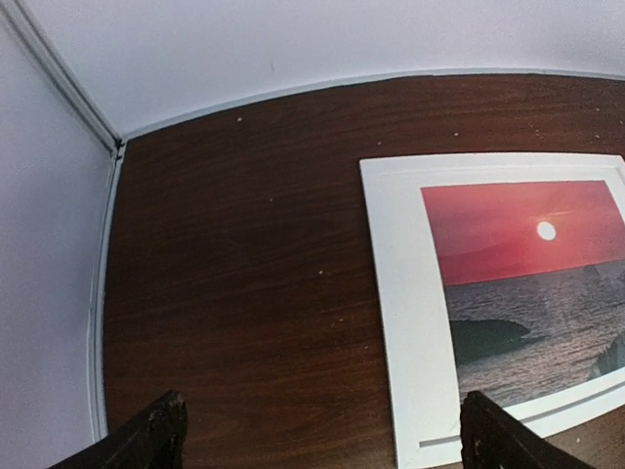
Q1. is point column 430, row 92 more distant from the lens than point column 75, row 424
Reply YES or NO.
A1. YES.

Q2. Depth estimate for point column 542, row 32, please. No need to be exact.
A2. 413 mm.

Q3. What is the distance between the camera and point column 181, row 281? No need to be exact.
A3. 353 mm.

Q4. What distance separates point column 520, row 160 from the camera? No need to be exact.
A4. 379 mm.

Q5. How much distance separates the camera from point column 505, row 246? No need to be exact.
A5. 332 mm.

